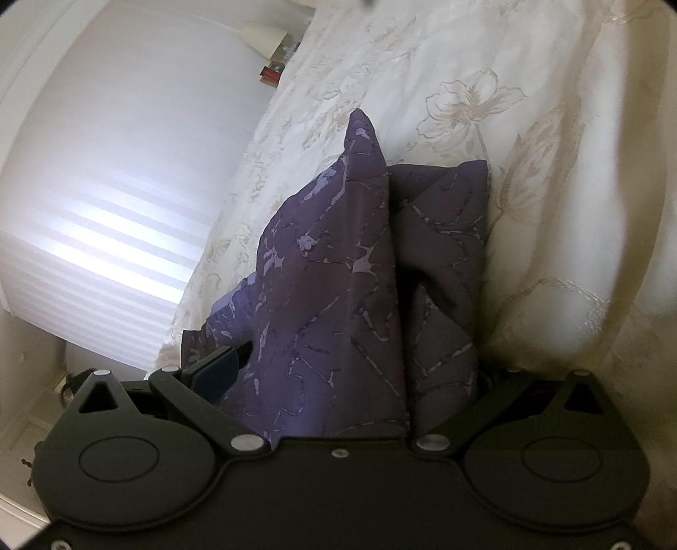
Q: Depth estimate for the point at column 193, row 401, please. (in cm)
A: Roughly 7.1cm from the viewpoint.
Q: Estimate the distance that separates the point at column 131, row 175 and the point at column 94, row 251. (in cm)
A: approx 45.8cm
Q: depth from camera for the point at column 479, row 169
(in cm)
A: About 12.8cm.
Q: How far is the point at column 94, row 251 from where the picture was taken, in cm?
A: Roughly 131.6cm from the viewpoint.
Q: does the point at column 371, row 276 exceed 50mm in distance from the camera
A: yes
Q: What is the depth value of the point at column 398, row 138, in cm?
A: About 21.6cm.
